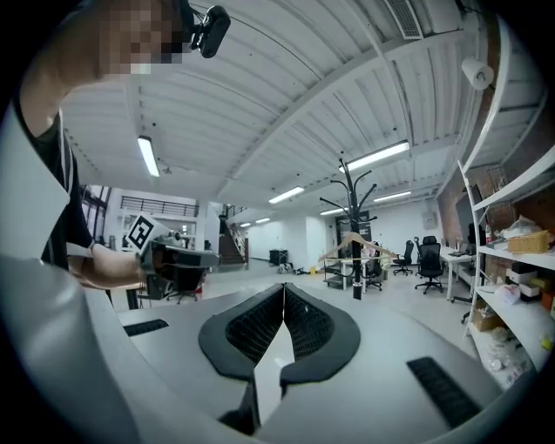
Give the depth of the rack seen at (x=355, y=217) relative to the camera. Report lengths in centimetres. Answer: 71.7
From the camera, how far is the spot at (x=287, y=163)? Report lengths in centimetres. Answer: 262.3
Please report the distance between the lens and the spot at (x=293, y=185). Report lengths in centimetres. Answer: 371.5
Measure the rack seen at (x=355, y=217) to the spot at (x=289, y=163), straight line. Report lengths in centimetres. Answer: 226.7
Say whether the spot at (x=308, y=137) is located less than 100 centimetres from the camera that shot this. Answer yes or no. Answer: no
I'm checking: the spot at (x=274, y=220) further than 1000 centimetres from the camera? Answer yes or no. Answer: no
